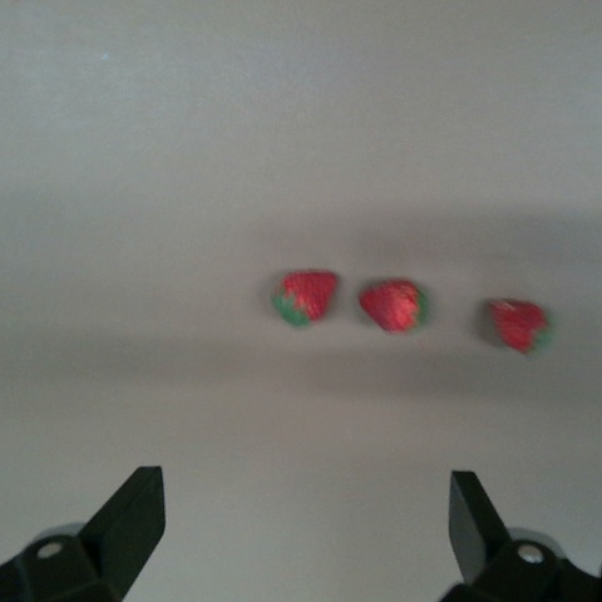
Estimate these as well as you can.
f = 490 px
**Question:** Estimate the small red strawberry at 394,304's real width, not how big it looks in the image. Report lengths in cm.
**Answer:** 3.3 cm

